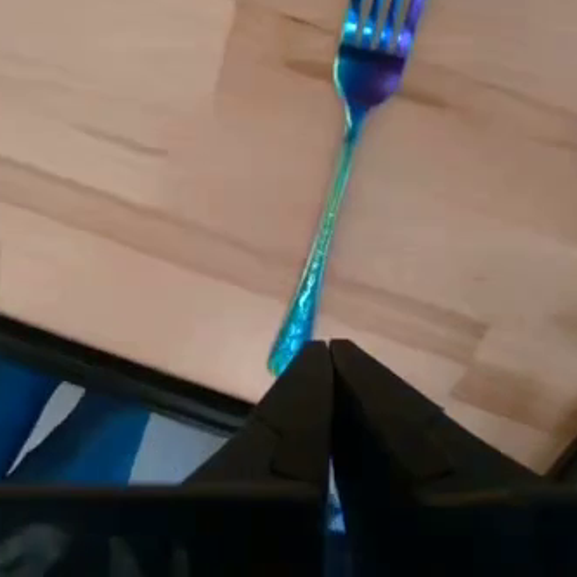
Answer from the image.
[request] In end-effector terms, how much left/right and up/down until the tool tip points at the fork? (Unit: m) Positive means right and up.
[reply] (0.02, 0.06)
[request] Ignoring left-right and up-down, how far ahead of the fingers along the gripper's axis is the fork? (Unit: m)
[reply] 0.12
